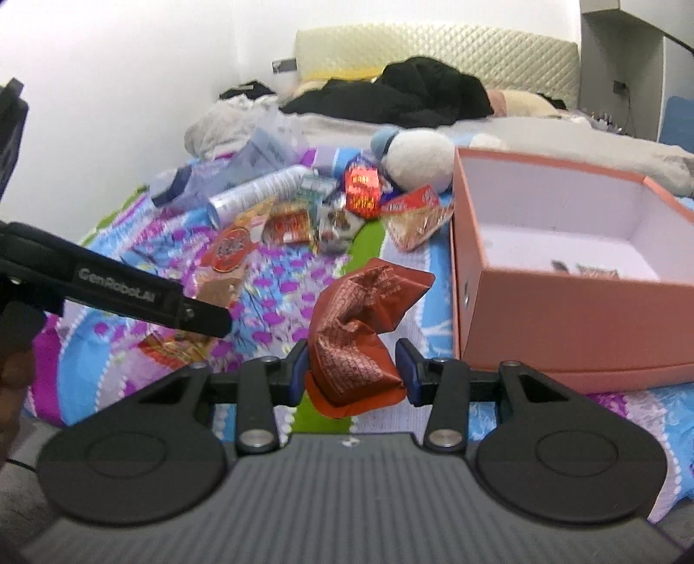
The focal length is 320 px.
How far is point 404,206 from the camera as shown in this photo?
522 millimetres

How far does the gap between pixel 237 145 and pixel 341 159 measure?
365 mm

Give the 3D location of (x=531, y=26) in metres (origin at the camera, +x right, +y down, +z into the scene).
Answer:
(1.122, -1.519, 1.354)

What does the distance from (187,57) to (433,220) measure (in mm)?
1776

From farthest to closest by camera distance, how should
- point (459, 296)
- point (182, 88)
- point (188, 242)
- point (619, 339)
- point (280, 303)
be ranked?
point (182, 88)
point (188, 242)
point (280, 303)
point (459, 296)
point (619, 339)

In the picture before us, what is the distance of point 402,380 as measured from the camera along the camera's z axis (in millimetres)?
116

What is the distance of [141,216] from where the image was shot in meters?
0.545

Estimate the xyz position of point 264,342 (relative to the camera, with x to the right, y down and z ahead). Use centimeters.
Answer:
(-8.1, 6.8, 28.2)

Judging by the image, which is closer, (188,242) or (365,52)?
(188,242)

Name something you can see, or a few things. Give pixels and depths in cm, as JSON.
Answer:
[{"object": "quilted bed", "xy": [109, 347], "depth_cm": 28.1}, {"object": "open pink cardboard box", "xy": [564, 321], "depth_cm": 17.6}, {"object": "crumpled orange-brown foil snack pouch", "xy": [360, 334], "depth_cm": 13.4}]

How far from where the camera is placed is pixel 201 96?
1554 mm

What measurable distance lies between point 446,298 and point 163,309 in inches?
11.18

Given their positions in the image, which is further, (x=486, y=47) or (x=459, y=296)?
(x=486, y=47)

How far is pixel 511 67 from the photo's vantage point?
1496 mm

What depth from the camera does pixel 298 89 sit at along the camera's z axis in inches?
44.10

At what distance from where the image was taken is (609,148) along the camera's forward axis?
0.641m

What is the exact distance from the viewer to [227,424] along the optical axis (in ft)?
0.729

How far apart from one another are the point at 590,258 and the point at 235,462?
0.490 metres
